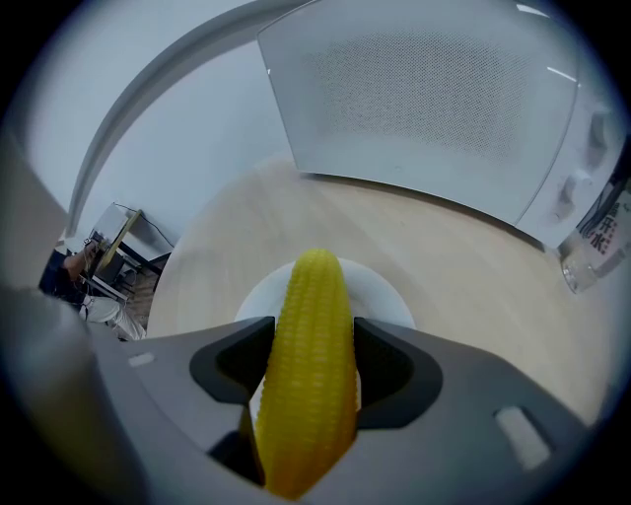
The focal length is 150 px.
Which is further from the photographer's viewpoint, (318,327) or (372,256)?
(372,256)

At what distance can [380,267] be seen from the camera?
143 mm

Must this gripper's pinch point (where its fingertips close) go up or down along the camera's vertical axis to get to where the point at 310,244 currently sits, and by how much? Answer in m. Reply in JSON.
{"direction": "up", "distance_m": 0.056}

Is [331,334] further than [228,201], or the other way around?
[228,201]

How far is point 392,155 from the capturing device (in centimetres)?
15.7

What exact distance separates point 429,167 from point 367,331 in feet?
0.628

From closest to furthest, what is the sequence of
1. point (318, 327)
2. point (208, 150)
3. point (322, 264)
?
point (318, 327)
point (322, 264)
point (208, 150)

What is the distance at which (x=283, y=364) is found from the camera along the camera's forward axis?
2.49 inches

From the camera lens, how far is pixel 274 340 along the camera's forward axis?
76 millimetres

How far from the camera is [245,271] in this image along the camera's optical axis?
0.574 feet

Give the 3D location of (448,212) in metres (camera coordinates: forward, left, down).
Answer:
(0.164, -0.183, -0.048)

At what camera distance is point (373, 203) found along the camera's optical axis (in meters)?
0.202

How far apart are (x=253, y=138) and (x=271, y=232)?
83.3 centimetres

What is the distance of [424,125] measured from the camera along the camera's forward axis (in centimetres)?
11.1

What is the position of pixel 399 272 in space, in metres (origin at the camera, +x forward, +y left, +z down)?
(0.135, -0.083, 0.026)

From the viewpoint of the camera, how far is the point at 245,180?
365 millimetres

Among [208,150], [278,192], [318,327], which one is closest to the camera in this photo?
[318,327]

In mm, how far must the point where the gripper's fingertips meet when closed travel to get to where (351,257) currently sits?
79

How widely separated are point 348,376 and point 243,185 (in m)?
0.413

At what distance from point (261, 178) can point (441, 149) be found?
1.189 ft

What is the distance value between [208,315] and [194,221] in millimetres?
262

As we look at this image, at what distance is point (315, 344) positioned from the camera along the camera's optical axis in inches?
2.70

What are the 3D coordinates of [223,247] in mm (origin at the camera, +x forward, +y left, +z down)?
(213, 146, 0)

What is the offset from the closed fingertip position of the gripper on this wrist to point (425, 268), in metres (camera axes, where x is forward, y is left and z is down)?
(0.024, -0.118, -0.031)

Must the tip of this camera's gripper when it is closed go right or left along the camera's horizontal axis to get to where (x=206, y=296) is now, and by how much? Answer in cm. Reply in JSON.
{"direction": "left", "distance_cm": 13.5}

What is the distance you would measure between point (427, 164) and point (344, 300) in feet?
0.597

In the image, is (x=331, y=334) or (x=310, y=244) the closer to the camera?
(x=331, y=334)
